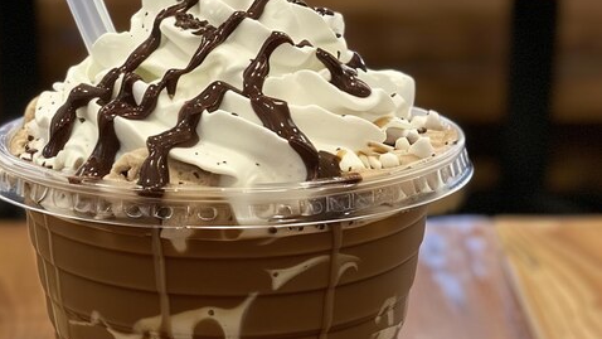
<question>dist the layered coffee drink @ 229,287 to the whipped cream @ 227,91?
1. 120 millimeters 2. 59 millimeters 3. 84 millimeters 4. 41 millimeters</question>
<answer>4</answer>
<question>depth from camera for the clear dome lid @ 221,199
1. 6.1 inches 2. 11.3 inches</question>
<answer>2</answer>
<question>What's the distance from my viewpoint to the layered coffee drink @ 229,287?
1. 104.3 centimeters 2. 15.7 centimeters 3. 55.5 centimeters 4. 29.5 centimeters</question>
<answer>4</answer>
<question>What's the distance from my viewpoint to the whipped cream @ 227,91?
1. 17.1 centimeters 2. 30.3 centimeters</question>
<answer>2</answer>
